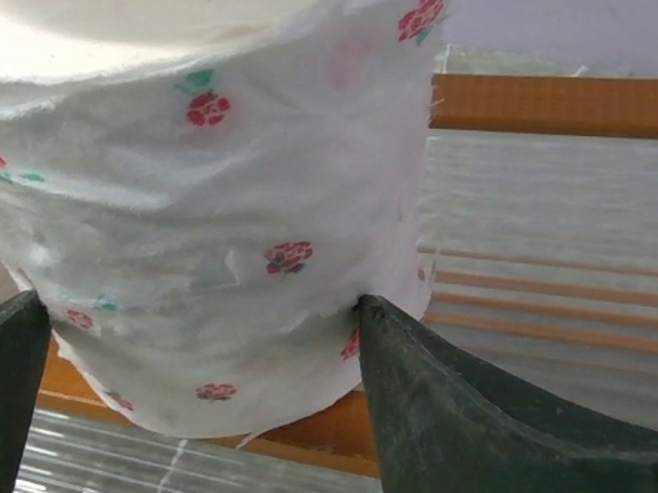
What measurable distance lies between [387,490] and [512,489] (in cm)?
5.9

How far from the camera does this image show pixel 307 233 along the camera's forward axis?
11.5 cm

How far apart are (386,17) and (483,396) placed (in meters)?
0.054

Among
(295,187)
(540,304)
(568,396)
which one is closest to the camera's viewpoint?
(295,187)

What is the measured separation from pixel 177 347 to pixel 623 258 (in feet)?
1.020

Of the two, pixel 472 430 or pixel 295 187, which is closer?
pixel 472 430

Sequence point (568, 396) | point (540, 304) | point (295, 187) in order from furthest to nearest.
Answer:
point (540, 304)
point (568, 396)
point (295, 187)

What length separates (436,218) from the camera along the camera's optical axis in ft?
1.321

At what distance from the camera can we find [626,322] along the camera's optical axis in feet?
1.164

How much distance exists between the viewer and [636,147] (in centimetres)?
42.4

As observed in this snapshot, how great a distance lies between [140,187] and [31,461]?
294mm

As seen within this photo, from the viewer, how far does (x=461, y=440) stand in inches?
3.44

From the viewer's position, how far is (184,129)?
8.9cm

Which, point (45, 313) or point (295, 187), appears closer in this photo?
point (295, 187)

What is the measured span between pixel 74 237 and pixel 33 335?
3.8 cm

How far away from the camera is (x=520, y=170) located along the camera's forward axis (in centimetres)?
42.0

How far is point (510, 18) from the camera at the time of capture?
0.469 metres

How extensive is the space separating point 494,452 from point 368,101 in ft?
0.175

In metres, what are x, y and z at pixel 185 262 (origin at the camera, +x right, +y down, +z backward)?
(-0.025, 0.003, -0.111)

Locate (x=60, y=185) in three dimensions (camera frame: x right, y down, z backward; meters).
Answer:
(-0.042, -0.009, -0.094)

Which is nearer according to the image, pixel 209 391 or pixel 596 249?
pixel 209 391

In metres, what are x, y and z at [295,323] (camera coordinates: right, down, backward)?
(-0.007, 0.016, -0.135)

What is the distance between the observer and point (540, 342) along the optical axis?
0.351 m
